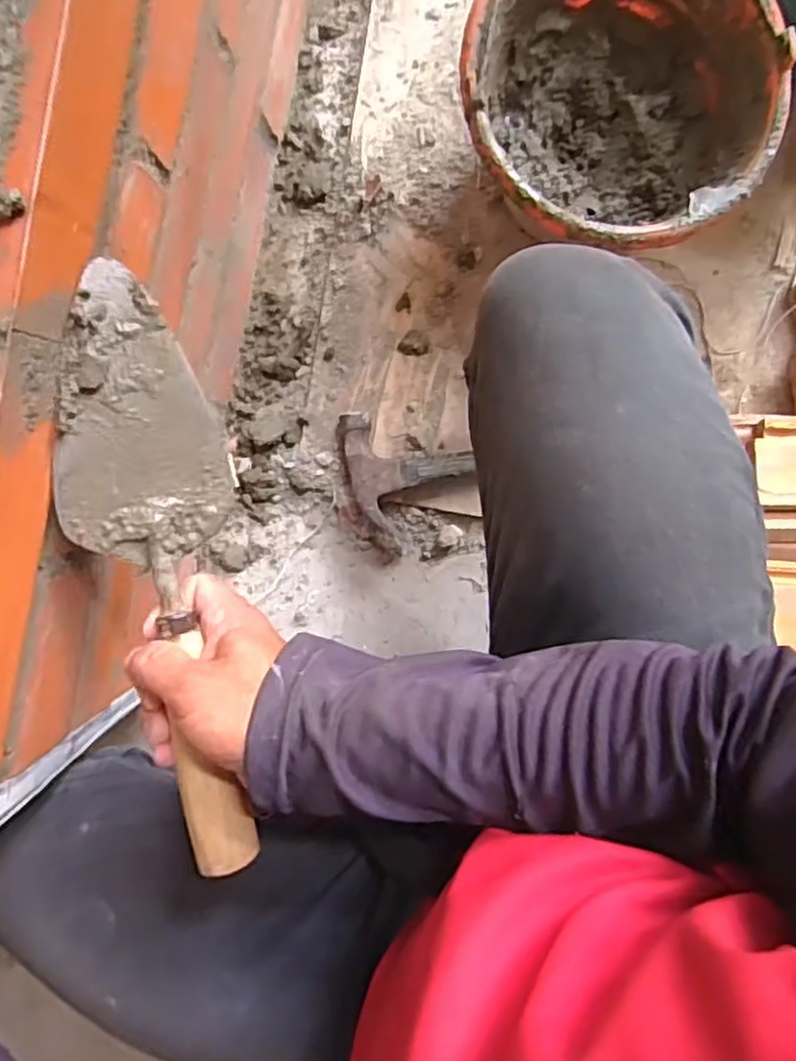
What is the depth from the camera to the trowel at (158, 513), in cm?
36.1
